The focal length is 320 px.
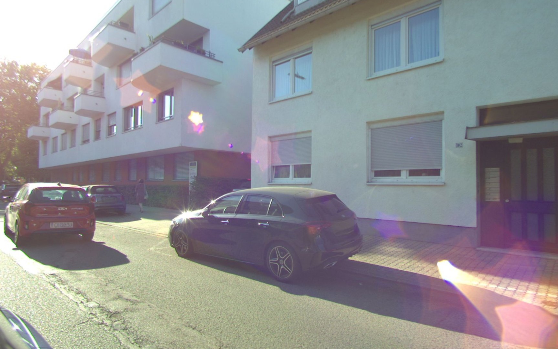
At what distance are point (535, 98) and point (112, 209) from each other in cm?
1593

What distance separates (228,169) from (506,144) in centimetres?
1400

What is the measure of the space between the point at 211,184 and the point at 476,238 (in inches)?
490

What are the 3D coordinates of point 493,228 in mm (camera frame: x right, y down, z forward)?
(4547, 1112, 6742)

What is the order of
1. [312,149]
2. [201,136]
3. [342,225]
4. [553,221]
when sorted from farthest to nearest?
1. [201,136]
2. [312,149]
3. [553,221]
4. [342,225]

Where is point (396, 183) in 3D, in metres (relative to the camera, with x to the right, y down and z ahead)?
(3.01, 0.21, 8.19)

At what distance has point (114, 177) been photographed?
25670 mm

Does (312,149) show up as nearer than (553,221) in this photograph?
No

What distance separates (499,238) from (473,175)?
1.38 meters

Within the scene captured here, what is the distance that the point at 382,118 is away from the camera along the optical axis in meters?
8.24

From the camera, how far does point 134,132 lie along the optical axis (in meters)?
19.7

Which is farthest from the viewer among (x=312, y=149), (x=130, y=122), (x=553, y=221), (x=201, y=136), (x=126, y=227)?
(x=130, y=122)

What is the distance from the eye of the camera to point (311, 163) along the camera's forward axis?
9974 mm

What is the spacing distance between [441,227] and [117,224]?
13.1 meters

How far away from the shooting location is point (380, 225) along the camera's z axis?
8155 millimetres

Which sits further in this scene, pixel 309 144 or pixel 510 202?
pixel 309 144

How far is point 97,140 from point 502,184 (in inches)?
1025

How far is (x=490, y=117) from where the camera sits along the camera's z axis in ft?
22.4

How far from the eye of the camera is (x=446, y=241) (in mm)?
7121

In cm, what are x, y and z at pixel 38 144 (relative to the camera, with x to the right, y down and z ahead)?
(-2732, -337, 3700)

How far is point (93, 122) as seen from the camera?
80.2 feet

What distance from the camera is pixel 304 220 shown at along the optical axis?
5.10m

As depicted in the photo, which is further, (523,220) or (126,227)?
(126,227)
